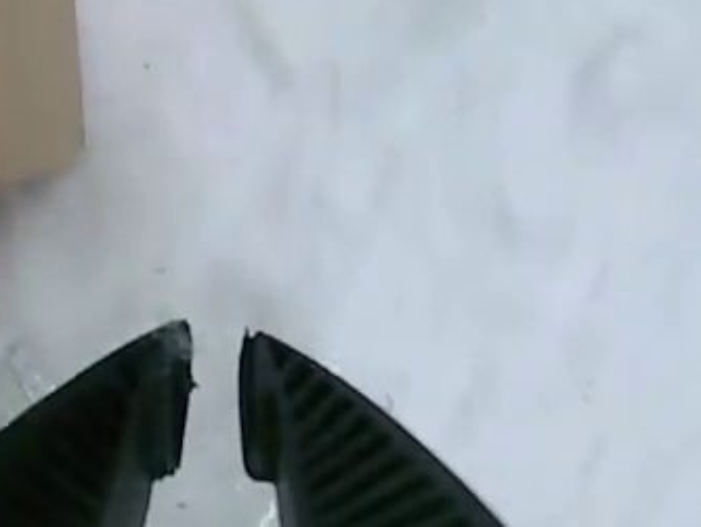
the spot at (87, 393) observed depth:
12 cm
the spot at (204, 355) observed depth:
17 cm
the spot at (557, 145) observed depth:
16 cm
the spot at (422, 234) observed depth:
17 cm
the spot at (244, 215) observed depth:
16 cm
